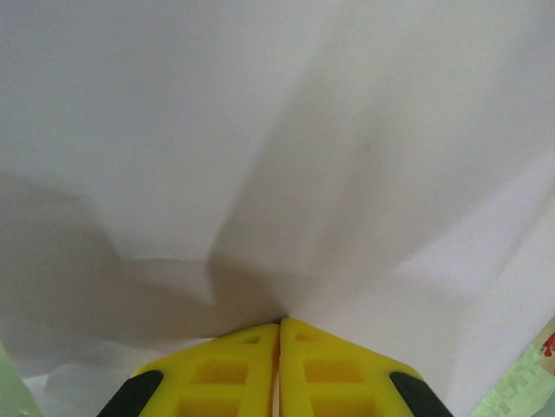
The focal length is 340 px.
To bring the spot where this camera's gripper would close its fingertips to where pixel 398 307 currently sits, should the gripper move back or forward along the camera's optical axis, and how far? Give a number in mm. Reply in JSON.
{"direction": "forward", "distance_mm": 20}

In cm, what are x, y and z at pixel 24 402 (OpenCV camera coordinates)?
(-4.5, 3.4, 6.1)

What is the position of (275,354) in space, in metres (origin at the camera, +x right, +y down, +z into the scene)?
(0.001, 0.032, 0.076)

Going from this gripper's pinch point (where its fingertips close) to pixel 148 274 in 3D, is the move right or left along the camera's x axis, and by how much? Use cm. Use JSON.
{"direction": "left", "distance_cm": 2.4}

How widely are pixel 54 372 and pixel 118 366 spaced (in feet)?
0.037

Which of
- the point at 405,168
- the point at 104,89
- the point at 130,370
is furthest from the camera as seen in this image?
the point at 405,168

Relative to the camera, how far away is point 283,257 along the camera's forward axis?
8.1cm

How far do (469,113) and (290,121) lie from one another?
5.8cm

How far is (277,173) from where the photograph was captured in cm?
7.0

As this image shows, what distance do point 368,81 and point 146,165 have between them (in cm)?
4.9

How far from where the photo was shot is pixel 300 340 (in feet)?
0.263

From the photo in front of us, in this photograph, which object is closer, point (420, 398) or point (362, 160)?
point (420, 398)

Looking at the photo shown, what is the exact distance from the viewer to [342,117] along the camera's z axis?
0.242ft

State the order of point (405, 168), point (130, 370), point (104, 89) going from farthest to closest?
point (405, 168), point (130, 370), point (104, 89)

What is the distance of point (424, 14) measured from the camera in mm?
74

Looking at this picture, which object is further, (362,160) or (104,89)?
(362,160)

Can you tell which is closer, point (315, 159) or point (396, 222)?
point (315, 159)

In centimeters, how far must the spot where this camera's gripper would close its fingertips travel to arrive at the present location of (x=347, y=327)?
2.7

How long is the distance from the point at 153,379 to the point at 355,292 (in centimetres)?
6.2

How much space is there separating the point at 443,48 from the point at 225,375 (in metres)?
0.090

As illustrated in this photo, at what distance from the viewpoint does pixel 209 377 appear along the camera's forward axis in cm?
7.2

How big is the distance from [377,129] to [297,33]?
1.22 inches

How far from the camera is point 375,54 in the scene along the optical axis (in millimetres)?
72

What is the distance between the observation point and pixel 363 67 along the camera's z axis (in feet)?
0.234

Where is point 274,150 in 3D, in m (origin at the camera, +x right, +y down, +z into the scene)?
(0.001, -0.012, 0.068)

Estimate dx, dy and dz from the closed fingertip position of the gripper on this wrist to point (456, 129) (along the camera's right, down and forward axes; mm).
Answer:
(51, -57, 0)

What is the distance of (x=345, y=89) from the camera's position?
71 mm
